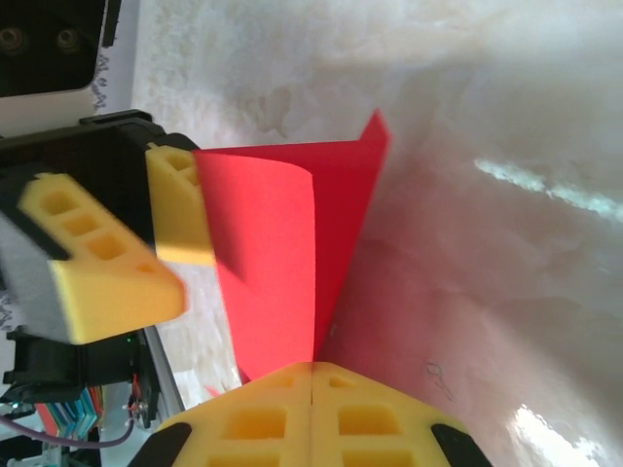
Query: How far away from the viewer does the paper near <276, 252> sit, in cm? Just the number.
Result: 9.9
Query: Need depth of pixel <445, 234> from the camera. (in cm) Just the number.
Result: 12.1
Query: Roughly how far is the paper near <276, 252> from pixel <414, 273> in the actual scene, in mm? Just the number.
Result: 55
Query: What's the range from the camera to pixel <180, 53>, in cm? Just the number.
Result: 37.6
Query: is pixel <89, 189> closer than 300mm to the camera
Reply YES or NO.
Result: YES
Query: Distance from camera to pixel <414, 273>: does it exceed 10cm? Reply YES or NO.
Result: YES
